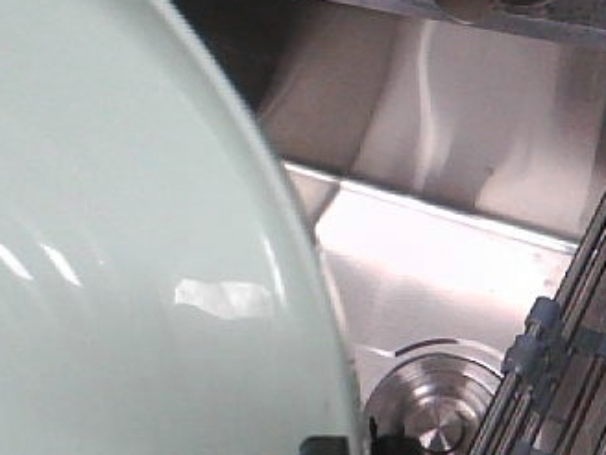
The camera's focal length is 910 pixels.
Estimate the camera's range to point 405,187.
Roughly 70.4 cm.
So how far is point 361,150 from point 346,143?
Best guess: 1.3 cm.
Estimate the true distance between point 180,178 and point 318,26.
Close to 46.7 cm.
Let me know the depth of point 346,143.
Around 69.8 cm.
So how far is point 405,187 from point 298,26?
Roughly 15.8 cm in a straight line.
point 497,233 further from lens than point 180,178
Yes.
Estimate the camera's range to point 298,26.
Roughly 61.4 cm.
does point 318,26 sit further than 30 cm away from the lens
Yes.
